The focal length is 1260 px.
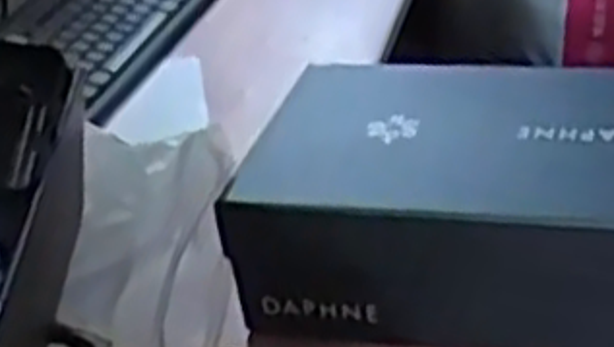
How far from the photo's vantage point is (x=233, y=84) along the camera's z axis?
1.107m

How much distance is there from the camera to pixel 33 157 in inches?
23.02

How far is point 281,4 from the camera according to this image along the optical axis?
1208 mm

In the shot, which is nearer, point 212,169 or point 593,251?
point 593,251

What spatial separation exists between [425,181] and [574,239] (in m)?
0.141

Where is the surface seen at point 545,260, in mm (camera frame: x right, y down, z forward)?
(122, 45, 642)

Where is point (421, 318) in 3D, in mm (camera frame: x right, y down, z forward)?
(65, 83, 714)

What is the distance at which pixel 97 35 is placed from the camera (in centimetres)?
109.0

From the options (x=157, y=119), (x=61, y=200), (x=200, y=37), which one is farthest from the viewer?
(x=200, y=37)

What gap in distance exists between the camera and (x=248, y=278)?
74.6 centimetres

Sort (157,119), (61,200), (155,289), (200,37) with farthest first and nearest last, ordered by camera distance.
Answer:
1. (200,37)
2. (157,119)
3. (155,289)
4. (61,200)

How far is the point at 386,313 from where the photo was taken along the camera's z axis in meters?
0.726

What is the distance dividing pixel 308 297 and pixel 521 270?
0.146m

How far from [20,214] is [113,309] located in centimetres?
14.2

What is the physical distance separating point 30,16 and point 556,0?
2.660ft

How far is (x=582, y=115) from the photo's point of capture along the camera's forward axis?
73.0cm

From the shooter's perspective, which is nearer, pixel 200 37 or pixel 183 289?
pixel 183 289

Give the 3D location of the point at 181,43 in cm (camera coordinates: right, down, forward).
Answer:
(-10.9, -11.3, 110.2)

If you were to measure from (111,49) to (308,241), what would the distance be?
1.424 feet

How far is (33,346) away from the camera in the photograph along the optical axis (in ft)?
1.940

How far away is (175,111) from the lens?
3.350 ft

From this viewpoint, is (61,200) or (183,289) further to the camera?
(183,289)

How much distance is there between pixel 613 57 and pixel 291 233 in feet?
3.772
